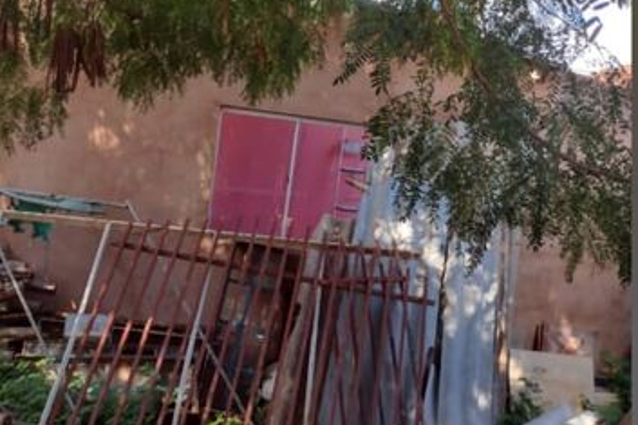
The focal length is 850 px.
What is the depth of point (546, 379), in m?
3.832
